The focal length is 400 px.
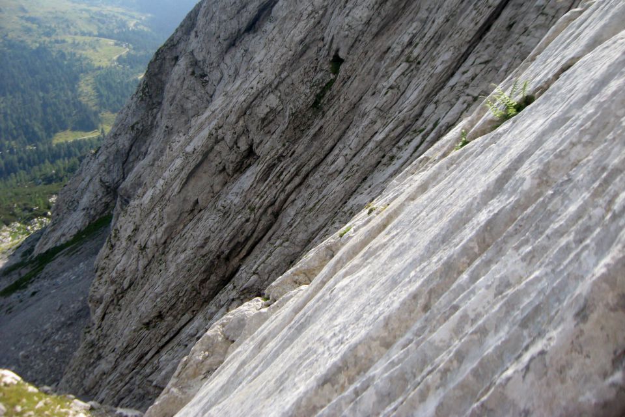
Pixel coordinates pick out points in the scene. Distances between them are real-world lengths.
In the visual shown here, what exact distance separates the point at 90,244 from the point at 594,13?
65.9m

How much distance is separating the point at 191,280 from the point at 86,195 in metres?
49.0

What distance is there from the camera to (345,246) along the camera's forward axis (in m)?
12.7

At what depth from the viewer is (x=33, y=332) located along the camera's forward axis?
44.5 m

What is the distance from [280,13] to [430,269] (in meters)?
43.0

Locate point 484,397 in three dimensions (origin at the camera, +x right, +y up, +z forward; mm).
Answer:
(2019, -2222, 4746)

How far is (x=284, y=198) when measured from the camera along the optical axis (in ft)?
96.5

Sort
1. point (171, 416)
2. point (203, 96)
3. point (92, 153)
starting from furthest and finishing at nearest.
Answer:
point (92, 153), point (203, 96), point (171, 416)

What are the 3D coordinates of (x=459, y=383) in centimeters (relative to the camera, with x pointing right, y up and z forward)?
(186, -220, 509)

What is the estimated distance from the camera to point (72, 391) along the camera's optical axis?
106 feet

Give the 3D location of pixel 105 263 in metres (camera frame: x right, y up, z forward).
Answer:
(-19.38, -5.19, 37.94)

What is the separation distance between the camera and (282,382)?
26.8 ft

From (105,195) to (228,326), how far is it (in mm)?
60888

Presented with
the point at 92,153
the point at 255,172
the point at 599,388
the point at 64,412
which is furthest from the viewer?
the point at 92,153

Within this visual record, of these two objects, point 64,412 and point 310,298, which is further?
point 64,412

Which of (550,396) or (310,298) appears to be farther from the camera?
(310,298)

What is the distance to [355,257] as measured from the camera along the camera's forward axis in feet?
36.0

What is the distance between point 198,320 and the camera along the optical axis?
93.3 feet

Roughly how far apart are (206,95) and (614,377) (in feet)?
178

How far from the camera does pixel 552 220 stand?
566 cm

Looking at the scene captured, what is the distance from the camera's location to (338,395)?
653cm

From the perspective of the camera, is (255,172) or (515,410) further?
(255,172)

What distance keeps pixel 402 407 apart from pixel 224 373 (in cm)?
837
